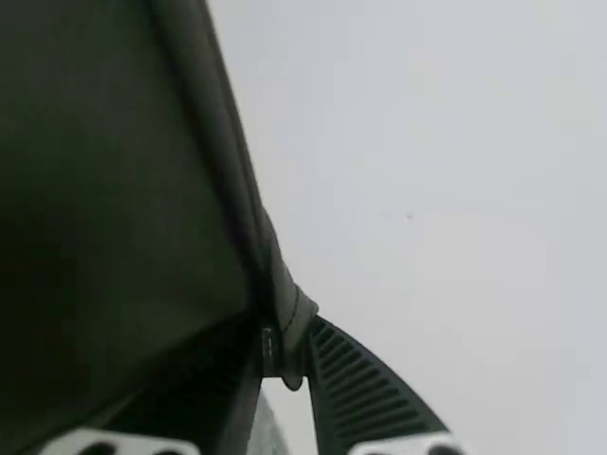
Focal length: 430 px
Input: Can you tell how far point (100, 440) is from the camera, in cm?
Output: About 6.9 cm
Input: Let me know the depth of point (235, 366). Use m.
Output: About 0.099 m
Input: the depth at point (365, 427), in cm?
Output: About 8.2 cm
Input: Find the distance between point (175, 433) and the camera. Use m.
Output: About 0.076 m
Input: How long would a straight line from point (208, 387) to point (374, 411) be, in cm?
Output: About 3.4 cm
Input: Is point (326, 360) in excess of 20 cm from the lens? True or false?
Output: False
